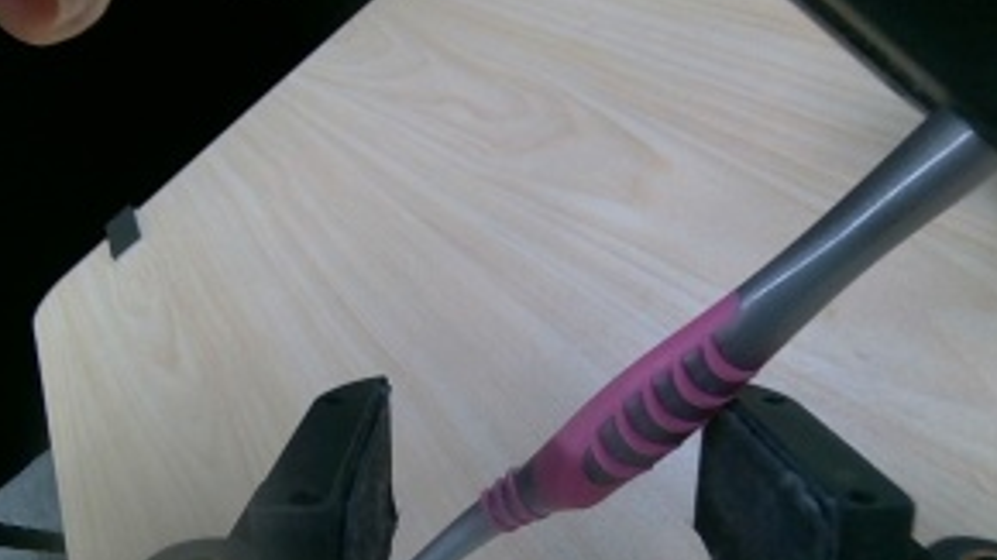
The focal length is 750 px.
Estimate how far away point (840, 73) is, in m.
0.232
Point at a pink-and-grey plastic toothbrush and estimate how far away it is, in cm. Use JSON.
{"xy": [672, 389], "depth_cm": 9.1}
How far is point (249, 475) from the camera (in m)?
0.260
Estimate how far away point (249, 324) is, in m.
0.314
